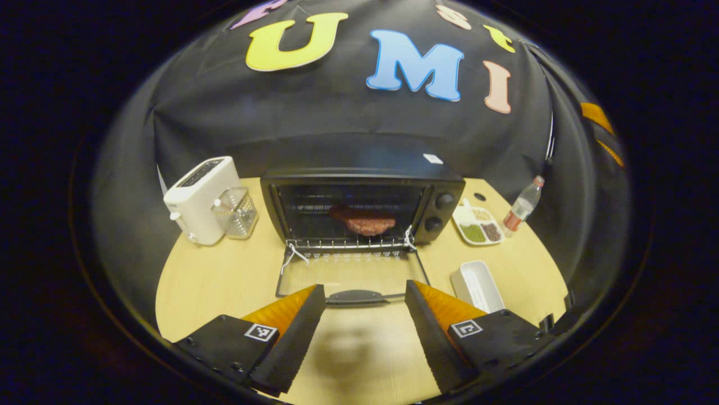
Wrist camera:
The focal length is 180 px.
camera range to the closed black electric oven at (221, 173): Not in frame.
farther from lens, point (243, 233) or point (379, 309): Point (243, 233).
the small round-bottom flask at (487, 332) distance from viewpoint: No small round-bottom flask in this image.
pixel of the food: (364, 224)
